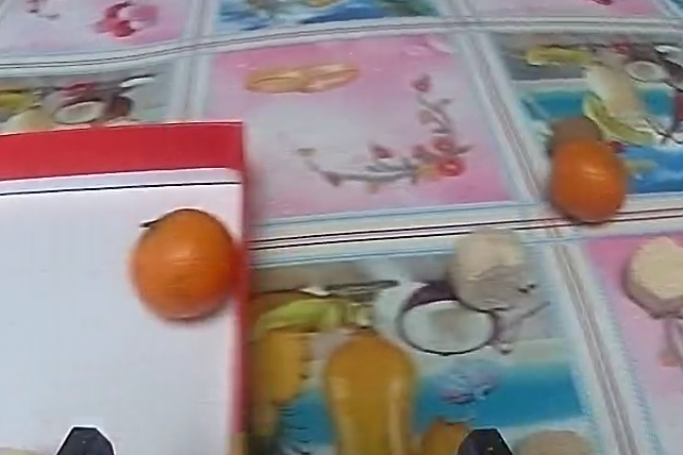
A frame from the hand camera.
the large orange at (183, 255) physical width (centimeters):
3.4
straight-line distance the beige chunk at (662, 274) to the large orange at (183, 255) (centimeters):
15.9
